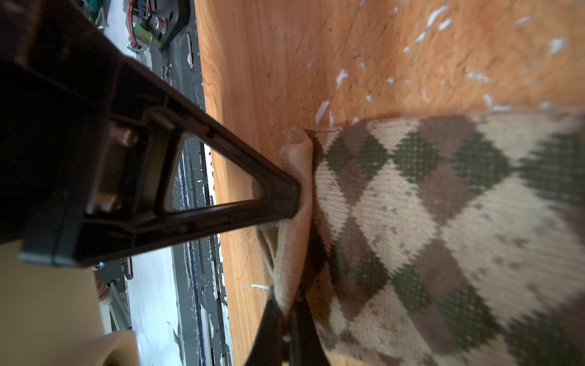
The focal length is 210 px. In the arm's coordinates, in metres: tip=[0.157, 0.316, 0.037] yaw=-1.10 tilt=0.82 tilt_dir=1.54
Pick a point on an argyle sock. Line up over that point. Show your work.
Argyle sock: pixel (411, 206)
Where the gripper would land: (301, 280)
Gap right in the image ≈ 0.047 m
Gap up in the image ≈ 0.043 m
Image right, in the arm's axes = (cos(yaw), sin(yaw)) = (cos(-1.10), sin(-1.10)) = (0.454, -0.891)
Image up, in the arm's axes = (-sin(yaw), cos(yaw)) = (0.891, 0.454)
Move = gap right × image right + gap up × image up = 0.047 × (0.454, -0.891) + 0.043 × (0.891, 0.454) = (0.060, -0.022) m
Goal = tip + move = (0.157, 0.316) + (0.060, -0.022) = (0.217, 0.294) m
Length of the move = √(0.060² + (-0.022)²) = 0.064 m
Lined up already (within 0.02 m)? 0.064 ≥ 0.02, so no
